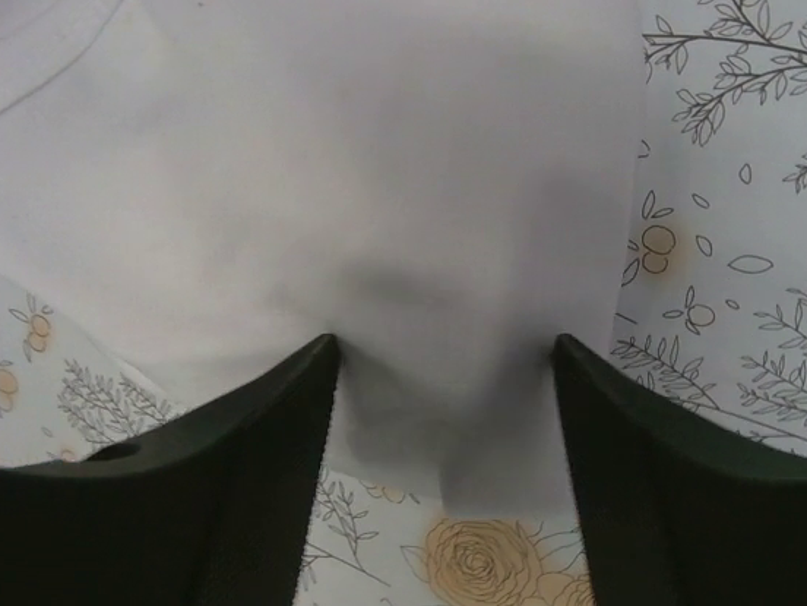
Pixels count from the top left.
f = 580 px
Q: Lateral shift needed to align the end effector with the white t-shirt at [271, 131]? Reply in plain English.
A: Just about 48 millimetres left.
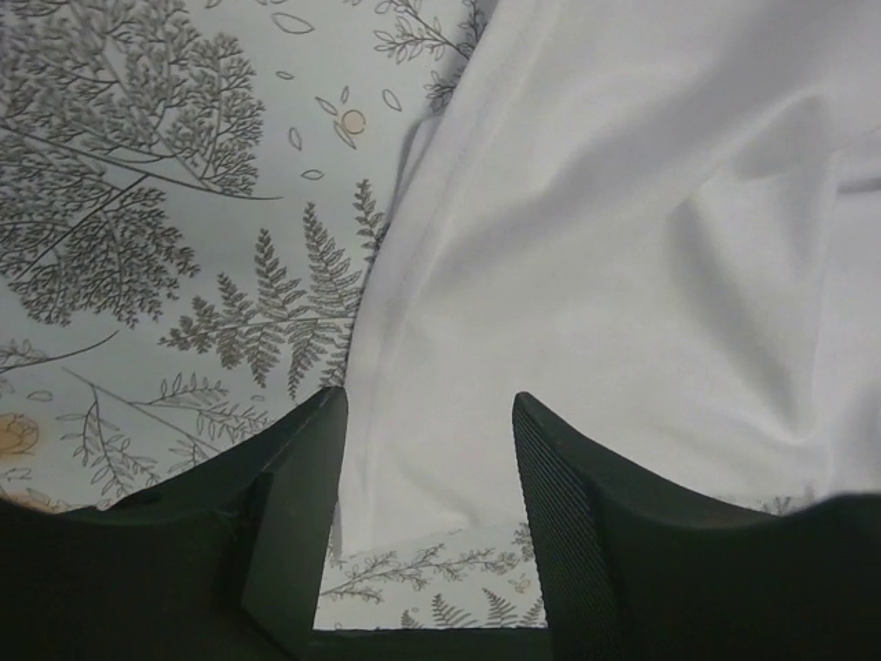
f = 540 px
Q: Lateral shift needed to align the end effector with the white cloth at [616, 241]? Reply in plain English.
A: Just about 78 millimetres right.
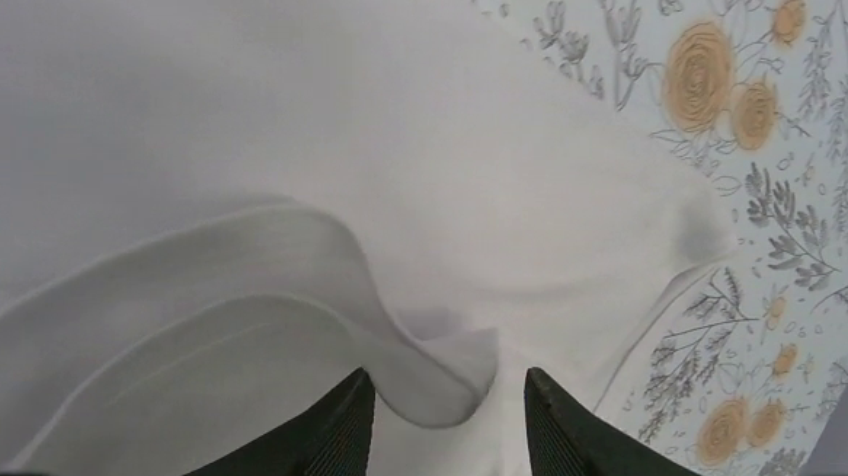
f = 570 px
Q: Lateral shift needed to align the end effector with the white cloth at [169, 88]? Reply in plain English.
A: Just about 64 millimetres left.
